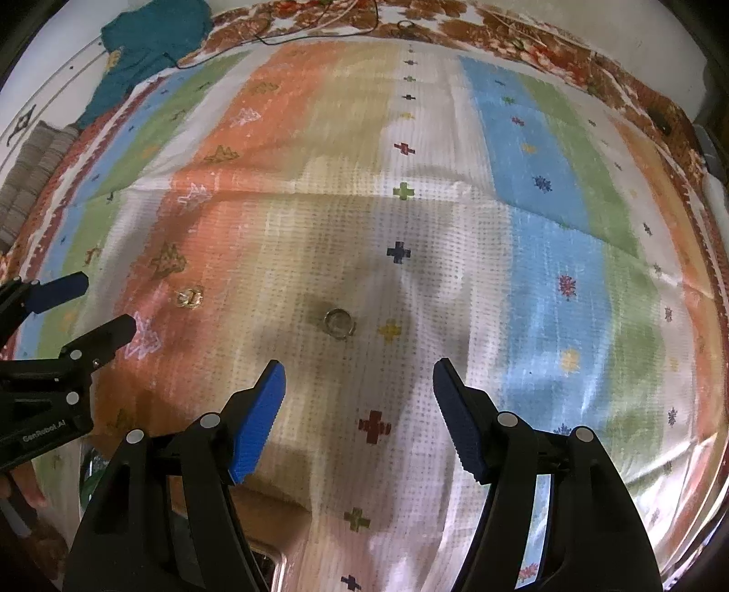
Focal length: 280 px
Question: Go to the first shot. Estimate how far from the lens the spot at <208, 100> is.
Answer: The depth at the spot at <208, 100> is 28 centimetres.

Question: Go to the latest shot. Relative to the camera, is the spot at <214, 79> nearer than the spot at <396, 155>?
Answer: no

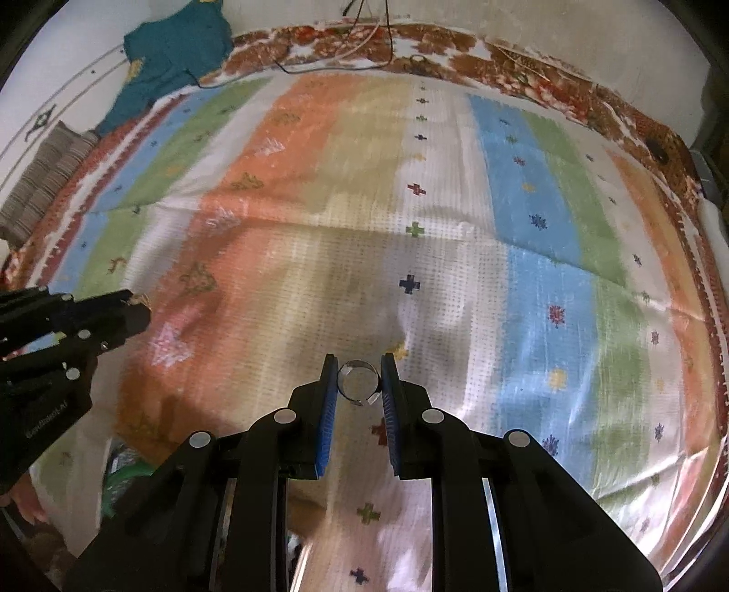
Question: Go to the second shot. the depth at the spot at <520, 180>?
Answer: From the lens, the spot at <520, 180> is about 29 centimetres away.

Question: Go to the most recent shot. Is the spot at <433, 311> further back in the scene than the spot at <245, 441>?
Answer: yes

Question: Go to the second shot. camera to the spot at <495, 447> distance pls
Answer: Measured from the camera, the spot at <495, 447> is 7 centimetres away.

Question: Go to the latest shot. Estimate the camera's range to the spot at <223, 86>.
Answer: Relative to the camera, the spot at <223, 86> sits at a depth of 43 centimetres.

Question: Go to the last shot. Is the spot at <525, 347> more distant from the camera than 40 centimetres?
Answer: no

